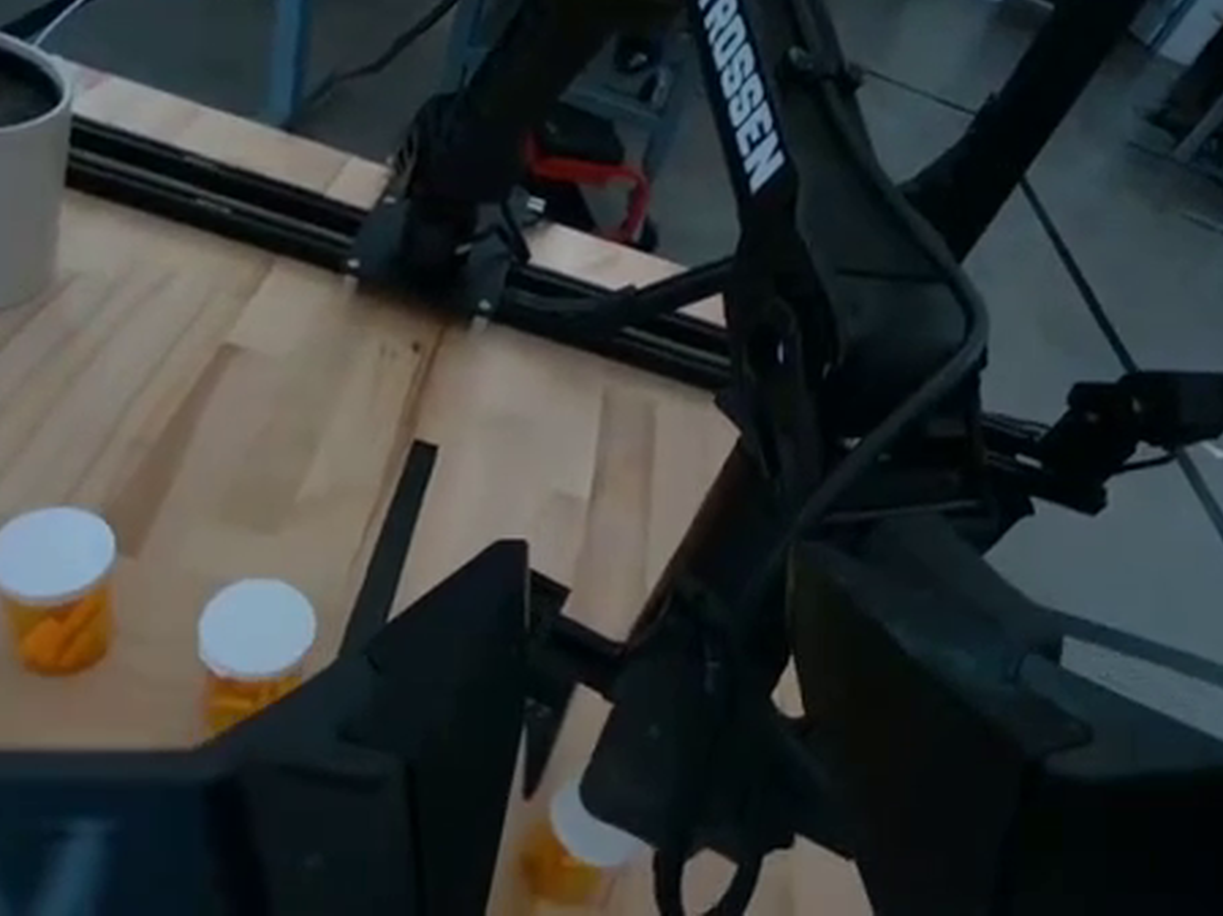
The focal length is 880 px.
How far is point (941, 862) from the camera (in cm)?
7.1
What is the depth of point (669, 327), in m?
0.80
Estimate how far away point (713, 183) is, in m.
3.23
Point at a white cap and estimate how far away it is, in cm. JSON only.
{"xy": [262, 621], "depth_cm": 36.1}
